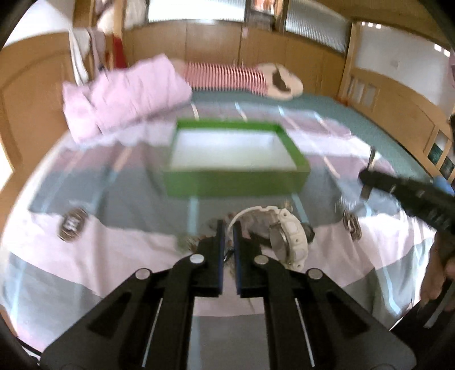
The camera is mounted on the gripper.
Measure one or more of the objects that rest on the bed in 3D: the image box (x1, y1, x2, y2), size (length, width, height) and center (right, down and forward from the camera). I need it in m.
- green box: [164, 119, 310, 198], [0.292, 0.210, 0.064], [0.014, -0.071, 0.382] m

